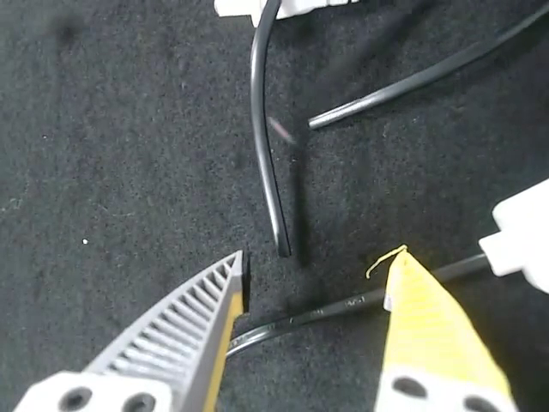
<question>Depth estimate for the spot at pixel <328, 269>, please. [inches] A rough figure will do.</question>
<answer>6 inches or so.</answer>
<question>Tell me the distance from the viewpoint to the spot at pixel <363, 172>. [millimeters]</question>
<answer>Roughly 140 millimeters.</answer>
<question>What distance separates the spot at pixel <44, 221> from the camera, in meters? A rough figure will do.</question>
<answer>0.19 meters.</answer>
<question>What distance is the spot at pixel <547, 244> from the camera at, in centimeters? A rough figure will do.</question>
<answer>Close to 10 centimeters.</answer>
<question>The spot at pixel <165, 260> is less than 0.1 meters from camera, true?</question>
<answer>No.</answer>
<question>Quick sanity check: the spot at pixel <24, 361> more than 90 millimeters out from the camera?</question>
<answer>Yes.</answer>
